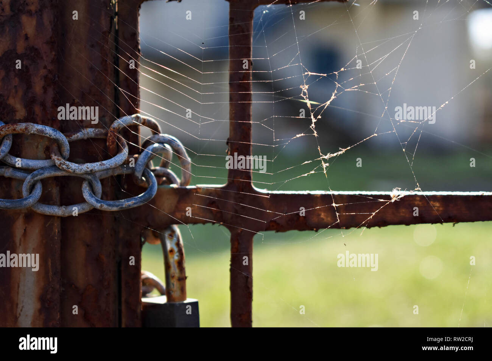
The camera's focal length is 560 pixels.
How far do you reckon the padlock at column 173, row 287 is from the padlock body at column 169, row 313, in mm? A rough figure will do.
13 mm
